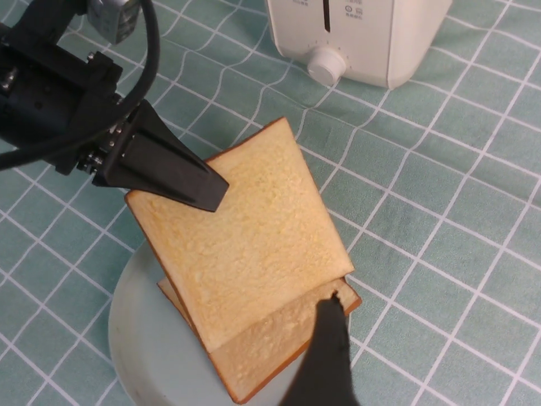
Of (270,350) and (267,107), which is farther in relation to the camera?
(267,107)

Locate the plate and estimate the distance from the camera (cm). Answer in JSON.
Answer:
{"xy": [141, 338], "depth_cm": 39.8}

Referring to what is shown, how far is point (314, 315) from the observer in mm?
338

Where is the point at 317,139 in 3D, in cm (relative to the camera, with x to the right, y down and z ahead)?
(4.2, -5.6, 45.4)

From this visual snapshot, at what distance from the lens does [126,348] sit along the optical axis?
1.287 ft

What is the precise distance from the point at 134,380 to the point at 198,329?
0.286 ft

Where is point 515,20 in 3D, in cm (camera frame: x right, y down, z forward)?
(22.6, -16.9, 47.7)

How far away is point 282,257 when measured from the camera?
0.337 meters

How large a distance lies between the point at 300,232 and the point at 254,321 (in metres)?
0.066

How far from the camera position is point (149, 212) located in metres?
0.321

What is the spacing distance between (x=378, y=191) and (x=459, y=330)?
4.93 inches

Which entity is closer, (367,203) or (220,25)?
(367,203)

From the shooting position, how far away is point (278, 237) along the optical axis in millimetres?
338

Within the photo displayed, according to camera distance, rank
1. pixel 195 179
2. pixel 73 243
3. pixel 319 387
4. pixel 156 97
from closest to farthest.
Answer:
1. pixel 319 387
2. pixel 195 179
3. pixel 73 243
4. pixel 156 97

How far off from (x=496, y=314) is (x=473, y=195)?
91 millimetres

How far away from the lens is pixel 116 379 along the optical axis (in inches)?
15.54

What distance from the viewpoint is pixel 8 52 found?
249 millimetres

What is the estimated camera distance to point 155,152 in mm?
283
